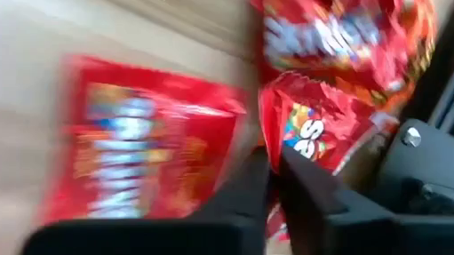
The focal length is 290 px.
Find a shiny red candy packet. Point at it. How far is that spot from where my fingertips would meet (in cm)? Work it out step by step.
Where the fingertips would meet: at (276, 157), depth ≈ 10.9 cm
Shiny red candy packet: at (151, 124), depth ≈ 11.1 cm
Ahead = object depth - fingertip depth = 11.1 - 10.9 = 0.2 cm
Right of the fingertips ≈ -4.8 cm
Down from the fingertips ≈ -1.2 cm
Straight-line distance = sqrt(ahead^2 + right^2 + down^2) = sqrt(0.2^2 + (-4.8)^2 + (-1.2)^2) = 5.0 cm
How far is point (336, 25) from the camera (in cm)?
11.4
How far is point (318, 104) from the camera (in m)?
0.118
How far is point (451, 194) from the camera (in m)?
0.182
